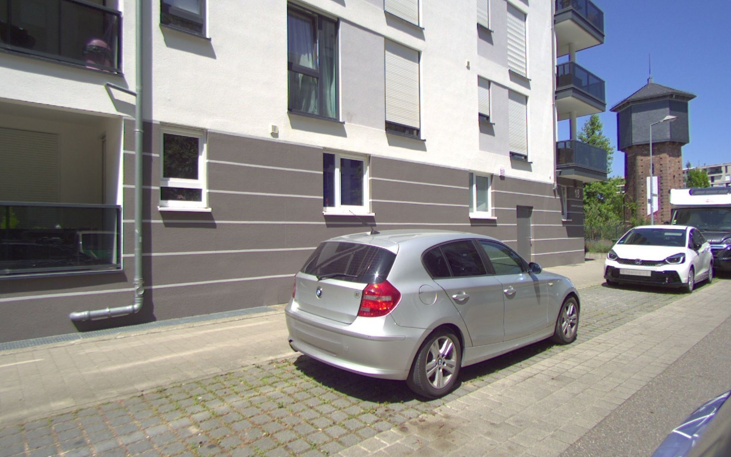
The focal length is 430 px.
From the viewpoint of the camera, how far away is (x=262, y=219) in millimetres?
7820

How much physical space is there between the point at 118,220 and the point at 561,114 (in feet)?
60.3

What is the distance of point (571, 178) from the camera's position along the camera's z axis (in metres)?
17.4

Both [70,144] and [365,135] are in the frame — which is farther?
[365,135]

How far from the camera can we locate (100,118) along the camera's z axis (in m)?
7.18

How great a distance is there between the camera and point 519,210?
48.0ft

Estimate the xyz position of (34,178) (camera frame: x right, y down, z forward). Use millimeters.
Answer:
(-5743, -824, 7109)

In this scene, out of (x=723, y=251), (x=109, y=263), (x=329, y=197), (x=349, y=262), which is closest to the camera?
(x=349, y=262)

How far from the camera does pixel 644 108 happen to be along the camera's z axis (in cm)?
5116

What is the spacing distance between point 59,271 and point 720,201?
1727cm

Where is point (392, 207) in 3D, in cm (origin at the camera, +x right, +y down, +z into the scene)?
(64, -49, 1018)

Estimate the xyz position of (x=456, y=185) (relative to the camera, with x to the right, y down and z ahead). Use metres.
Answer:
(2.51, -1.14, 11.96)

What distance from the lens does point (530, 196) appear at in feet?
49.1

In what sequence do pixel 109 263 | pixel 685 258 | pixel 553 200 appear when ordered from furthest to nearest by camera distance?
pixel 553 200 > pixel 685 258 > pixel 109 263

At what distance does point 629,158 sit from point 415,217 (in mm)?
54408

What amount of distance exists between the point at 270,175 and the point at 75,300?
3.66 m

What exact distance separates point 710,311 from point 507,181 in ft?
22.6

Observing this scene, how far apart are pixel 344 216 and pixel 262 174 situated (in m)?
2.11

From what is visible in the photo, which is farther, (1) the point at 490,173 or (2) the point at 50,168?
(1) the point at 490,173

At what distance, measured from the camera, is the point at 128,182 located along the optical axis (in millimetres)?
6241

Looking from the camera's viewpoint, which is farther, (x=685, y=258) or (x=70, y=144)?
(x=685, y=258)

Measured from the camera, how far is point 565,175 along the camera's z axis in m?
17.0

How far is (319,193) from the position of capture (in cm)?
870
